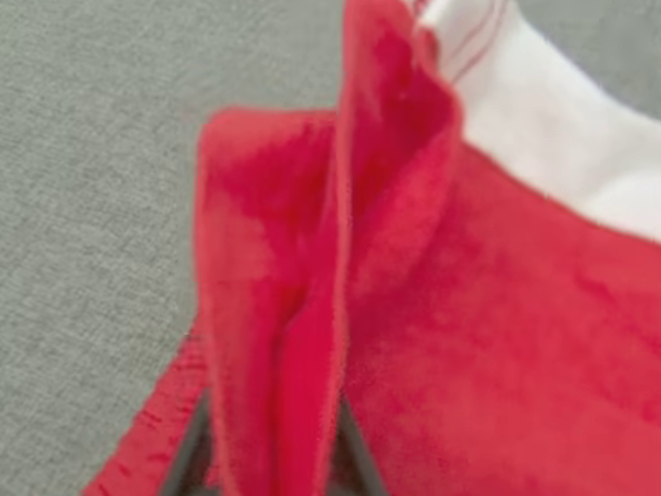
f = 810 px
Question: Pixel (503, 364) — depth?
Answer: 6.1 in.

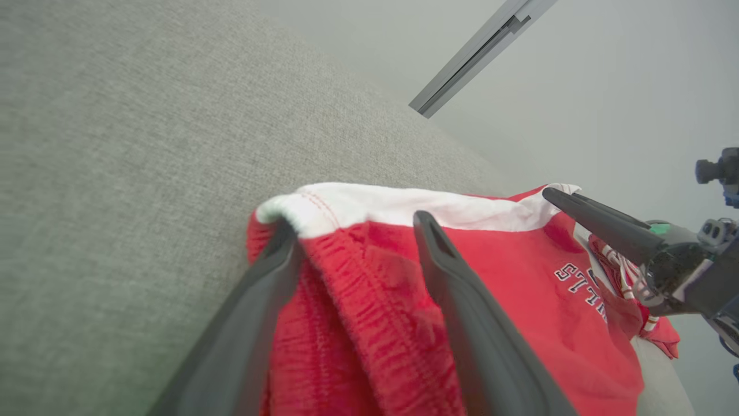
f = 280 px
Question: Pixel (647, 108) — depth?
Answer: 23.6 in.

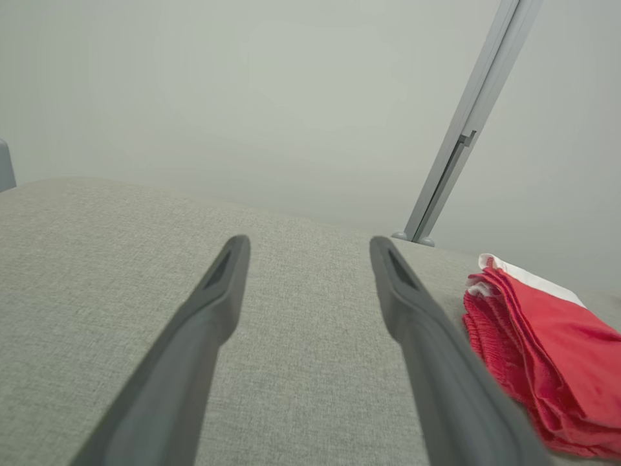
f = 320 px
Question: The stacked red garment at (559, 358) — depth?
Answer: 8.6 in.

